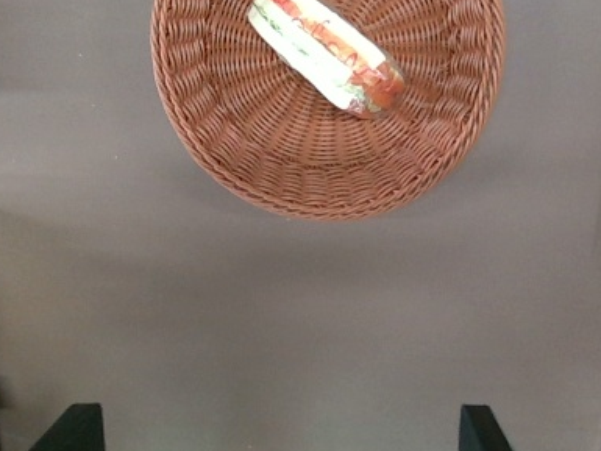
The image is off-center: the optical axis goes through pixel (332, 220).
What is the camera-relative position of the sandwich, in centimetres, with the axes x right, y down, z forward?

[-0.5, -13.1, 45.4]

